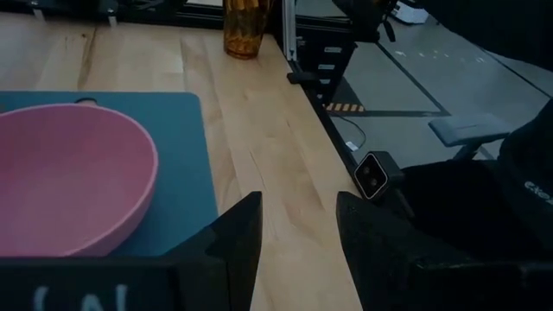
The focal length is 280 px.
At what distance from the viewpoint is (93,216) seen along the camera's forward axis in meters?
0.251

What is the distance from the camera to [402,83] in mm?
2507

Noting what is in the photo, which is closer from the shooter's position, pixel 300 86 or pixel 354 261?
pixel 354 261

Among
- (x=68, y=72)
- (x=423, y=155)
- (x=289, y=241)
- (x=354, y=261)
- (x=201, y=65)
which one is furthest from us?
(x=423, y=155)

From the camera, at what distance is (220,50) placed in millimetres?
524

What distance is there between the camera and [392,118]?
209.6cm

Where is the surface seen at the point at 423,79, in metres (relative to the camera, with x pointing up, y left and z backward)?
(0.739, -1.372, -2.623)

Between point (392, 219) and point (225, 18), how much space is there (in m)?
0.498

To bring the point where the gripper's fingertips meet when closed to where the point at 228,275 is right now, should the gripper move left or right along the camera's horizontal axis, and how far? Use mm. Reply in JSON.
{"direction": "left", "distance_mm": 21}

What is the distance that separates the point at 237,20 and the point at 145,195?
37.7 cm

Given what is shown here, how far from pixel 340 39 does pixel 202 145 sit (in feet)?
1.577

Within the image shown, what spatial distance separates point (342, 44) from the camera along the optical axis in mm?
679

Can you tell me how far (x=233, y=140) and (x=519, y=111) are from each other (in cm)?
325.2

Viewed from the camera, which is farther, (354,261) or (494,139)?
(494,139)

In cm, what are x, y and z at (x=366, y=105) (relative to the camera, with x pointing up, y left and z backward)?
(40.2, -67.8, -214.2)

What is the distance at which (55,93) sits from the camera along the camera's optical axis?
356mm

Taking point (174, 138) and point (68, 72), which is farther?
point (68, 72)

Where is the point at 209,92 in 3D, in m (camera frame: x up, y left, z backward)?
(0.102, 0.106, -0.431)

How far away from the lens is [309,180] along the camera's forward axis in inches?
13.84

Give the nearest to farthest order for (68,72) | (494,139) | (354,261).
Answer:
(354,261) → (68,72) → (494,139)

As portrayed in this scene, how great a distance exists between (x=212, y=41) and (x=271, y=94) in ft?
0.607

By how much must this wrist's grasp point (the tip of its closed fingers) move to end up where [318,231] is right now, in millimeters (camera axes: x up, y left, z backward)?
(-61, -33, -195)

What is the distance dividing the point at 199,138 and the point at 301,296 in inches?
8.71

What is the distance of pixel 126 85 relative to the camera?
401 millimetres

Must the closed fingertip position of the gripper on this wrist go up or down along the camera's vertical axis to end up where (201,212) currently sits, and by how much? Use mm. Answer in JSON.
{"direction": "down", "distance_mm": 38}

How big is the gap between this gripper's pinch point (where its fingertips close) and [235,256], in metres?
0.050

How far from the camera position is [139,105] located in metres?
0.376
